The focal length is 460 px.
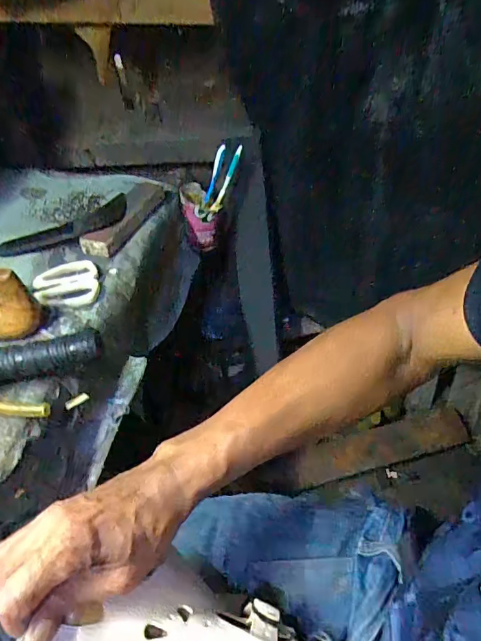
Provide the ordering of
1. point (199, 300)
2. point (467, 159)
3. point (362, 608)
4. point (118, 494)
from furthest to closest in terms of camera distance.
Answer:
point (199, 300) > point (467, 159) > point (362, 608) > point (118, 494)

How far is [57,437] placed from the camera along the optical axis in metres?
0.491

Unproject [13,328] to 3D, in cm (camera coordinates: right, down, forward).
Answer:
(-24.9, 0.9, 50.9)

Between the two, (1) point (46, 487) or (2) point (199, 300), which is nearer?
(1) point (46, 487)

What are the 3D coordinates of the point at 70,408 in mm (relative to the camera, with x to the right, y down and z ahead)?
(-184, 95, 503)

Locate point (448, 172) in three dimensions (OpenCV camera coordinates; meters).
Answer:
(0.330, -0.236, 0.738)

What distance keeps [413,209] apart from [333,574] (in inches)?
23.89

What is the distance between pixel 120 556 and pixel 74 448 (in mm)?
232

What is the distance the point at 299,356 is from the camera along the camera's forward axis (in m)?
0.394

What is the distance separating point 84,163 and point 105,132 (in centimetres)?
9.8

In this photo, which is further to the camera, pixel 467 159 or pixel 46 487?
pixel 467 159

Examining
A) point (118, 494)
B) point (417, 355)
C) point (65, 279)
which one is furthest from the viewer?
point (65, 279)

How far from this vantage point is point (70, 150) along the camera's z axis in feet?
3.015

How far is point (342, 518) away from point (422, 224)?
22.83 inches

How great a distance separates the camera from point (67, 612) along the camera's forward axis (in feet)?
0.966

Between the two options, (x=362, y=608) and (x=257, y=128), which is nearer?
(x=362, y=608)

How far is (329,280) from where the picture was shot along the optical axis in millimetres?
945

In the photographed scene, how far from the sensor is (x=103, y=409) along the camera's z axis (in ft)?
1.793

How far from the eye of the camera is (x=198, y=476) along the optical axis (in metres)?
0.341

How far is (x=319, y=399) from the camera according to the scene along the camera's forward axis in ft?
1.228

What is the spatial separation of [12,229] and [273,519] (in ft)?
1.879

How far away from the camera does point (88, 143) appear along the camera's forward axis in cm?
90.4
